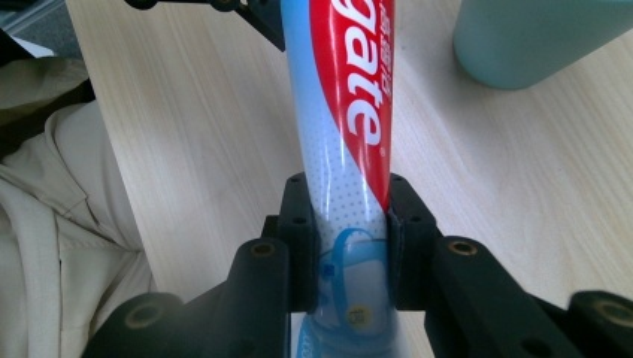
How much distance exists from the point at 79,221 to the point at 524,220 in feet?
1.298

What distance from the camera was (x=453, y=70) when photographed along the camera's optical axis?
0.723 feet

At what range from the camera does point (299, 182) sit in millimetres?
95

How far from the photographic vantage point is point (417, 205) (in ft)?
0.270

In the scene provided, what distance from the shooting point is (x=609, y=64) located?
0.207 m

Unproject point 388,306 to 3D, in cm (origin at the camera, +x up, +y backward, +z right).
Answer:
(-3.1, -7.9, 1.8)

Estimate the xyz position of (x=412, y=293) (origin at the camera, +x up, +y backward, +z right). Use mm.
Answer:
(-27, -78, 23)

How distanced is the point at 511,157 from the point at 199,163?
21.4 centimetres

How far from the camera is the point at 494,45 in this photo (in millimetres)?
171

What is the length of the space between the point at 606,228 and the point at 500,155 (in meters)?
0.073

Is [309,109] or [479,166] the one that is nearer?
[309,109]

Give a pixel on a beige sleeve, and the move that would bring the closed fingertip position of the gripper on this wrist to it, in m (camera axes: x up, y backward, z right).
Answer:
[51, 185], offset (-0.001, -0.214, -0.277)

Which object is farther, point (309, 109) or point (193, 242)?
point (193, 242)

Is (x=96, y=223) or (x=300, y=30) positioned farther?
(x=96, y=223)

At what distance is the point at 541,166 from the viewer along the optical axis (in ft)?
0.671

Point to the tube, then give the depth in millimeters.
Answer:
(344, 112), 76 millimeters

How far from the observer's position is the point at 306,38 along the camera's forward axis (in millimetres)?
76

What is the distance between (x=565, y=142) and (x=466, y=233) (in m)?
0.085

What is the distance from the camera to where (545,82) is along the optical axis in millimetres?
211
